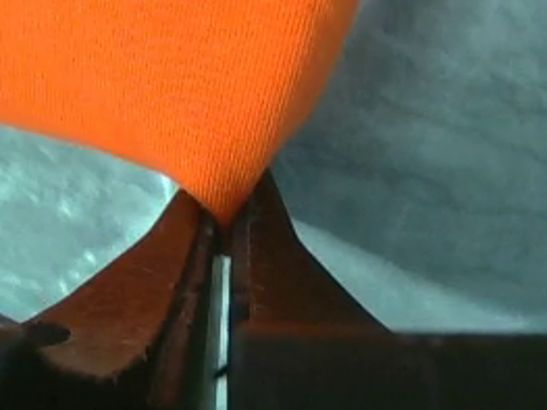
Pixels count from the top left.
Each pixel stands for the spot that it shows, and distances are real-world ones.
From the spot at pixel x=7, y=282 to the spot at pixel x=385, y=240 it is 0.105 m.
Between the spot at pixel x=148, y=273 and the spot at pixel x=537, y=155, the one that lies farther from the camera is the spot at pixel x=537, y=155.
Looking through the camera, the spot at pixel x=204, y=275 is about 0.099 m away.
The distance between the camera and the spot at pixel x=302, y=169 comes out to 0.146 m.
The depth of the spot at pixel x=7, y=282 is 0.207 m.
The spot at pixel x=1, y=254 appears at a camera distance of 0.201 m.
